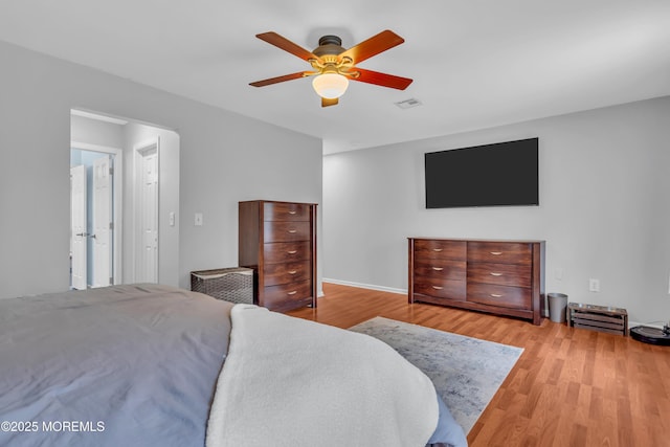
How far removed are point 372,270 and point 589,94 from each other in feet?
11.2

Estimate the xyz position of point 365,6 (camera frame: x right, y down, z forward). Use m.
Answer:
(0.17, -1.18, 1.86)

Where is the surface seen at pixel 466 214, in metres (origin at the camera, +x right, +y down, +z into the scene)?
(1.72, -0.12, 4.44)

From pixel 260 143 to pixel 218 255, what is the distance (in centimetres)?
137

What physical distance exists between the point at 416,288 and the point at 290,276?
5.41 ft

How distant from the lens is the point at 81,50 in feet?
7.79

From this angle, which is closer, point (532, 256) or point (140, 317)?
point (140, 317)

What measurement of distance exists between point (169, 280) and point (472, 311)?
3.31 meters

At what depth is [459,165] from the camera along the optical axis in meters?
4.42

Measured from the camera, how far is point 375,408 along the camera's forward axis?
915 mm

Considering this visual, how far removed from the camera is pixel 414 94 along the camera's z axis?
314 cm

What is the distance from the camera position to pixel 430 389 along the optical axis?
113cm

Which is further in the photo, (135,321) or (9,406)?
(135,321)

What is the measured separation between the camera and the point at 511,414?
1.89 m

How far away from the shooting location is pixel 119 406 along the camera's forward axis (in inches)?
27.4

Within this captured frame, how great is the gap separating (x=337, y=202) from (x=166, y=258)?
302 centimetres

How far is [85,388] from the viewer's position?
2.48 feet

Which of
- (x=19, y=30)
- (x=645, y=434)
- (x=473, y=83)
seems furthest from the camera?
(x=473, y=83)

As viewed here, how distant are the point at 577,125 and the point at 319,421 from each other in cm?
416

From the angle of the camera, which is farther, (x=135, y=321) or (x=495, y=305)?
(x=495, y=305)

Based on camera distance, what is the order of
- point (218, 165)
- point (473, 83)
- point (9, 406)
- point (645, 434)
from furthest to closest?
point (218, 165) > point (473, 83) > point (645, 434) > point (9, 406)

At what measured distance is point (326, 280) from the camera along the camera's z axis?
594 centimetres

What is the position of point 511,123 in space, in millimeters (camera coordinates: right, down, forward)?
(2079, -1184, 4008)
